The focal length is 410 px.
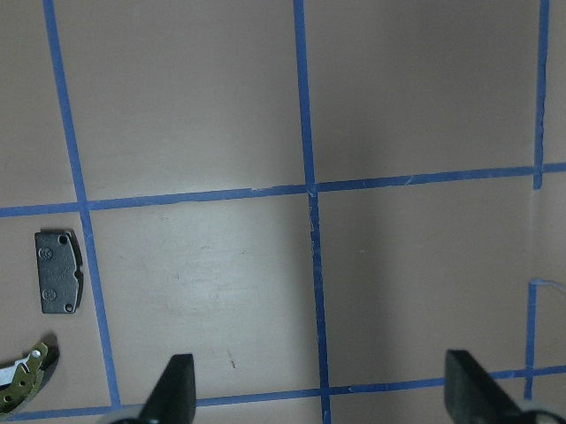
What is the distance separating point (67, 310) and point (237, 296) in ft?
0.605

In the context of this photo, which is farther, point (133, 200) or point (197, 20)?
point (133, 200)

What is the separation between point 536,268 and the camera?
1.524 feet

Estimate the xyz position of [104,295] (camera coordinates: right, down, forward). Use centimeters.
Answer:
(-20.5, 9.3, 45.6)

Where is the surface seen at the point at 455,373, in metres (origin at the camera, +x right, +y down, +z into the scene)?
(0.050, 0.049, 0.125)

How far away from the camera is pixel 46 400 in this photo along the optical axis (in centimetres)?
47.9

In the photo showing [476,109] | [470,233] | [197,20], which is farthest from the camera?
[470,233]

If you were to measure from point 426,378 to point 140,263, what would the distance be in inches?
14.04

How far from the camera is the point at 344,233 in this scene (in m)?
0.450

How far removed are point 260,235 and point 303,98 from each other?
0.495 ft

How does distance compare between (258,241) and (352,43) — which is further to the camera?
(258,241)

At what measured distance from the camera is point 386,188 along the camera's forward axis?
44.1cm

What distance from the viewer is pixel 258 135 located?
42.6cm

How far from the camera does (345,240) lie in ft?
1.483

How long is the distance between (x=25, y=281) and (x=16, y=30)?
0.846ft

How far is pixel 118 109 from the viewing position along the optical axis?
0.416 m

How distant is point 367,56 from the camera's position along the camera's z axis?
41.2cm

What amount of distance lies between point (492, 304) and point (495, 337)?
0.043 metres

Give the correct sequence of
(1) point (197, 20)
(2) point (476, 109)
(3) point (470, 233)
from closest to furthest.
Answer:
(1) point (197, 20)
(2) point (476, 109)
(3) point (470, 233)

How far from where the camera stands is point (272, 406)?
0.491 meters

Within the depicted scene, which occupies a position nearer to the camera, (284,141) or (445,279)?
(284,141)

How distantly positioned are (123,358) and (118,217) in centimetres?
16.5

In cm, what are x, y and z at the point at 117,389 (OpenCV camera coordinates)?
(-20.2, 20.8, 48.0)
